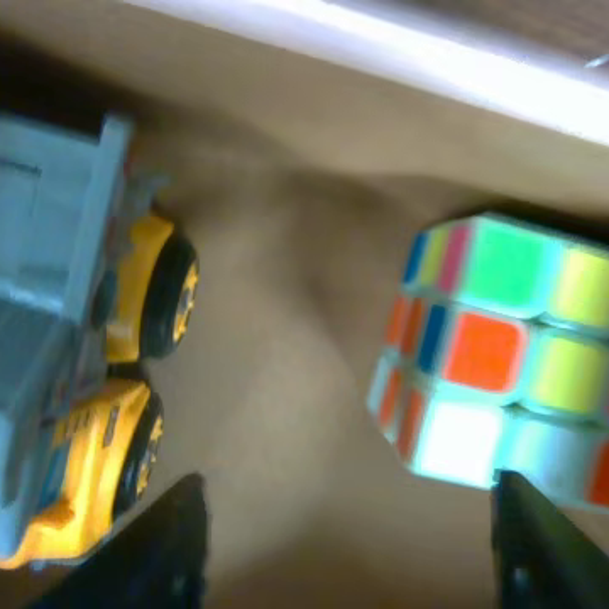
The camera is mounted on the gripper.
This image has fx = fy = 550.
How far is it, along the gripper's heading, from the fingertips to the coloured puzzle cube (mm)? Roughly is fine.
around 32 mm
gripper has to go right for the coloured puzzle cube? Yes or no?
yes
